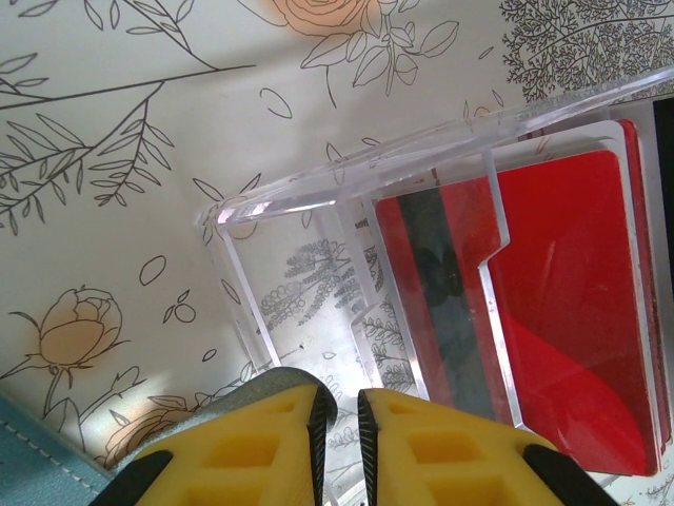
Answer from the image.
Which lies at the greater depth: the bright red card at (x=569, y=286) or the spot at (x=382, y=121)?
The spot at (x=382, y=121).

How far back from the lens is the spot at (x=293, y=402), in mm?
~81mm.

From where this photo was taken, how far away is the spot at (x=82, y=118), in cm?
~9.2cm.

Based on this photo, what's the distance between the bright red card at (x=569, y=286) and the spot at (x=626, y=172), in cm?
~2.8cm.

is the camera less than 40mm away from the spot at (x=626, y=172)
No.

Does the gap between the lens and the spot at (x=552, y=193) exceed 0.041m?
Yes.

